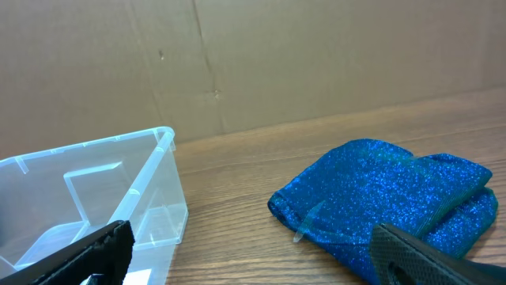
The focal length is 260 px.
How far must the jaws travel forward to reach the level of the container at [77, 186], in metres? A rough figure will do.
0.25 meters.

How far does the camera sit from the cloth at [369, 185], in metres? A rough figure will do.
0.30 meters.

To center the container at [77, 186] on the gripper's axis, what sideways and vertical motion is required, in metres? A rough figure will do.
Left 0.27 meters and down 0.15 meters.

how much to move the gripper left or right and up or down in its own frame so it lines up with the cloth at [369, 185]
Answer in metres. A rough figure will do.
Right 0.14 meters and down 0.10 meters.

